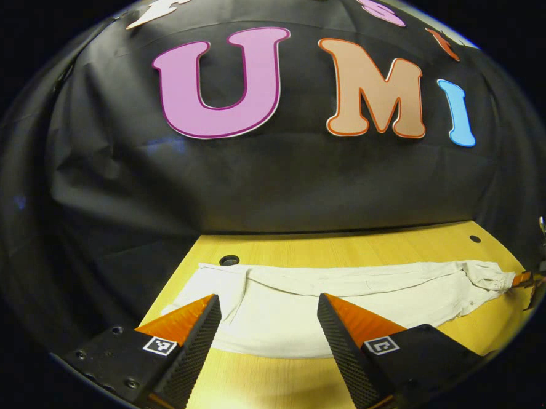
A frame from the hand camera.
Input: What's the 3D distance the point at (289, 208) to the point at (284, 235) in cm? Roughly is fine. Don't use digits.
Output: fourteen centimetres
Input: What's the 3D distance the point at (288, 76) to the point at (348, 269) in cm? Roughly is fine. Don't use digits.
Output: fifty-one centimetres
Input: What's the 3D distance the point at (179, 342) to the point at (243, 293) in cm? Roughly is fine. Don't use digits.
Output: thirty-three centimetres
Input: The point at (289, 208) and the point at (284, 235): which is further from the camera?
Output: the point at (284, 235)
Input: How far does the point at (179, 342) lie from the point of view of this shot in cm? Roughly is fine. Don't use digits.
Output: seven centimetres
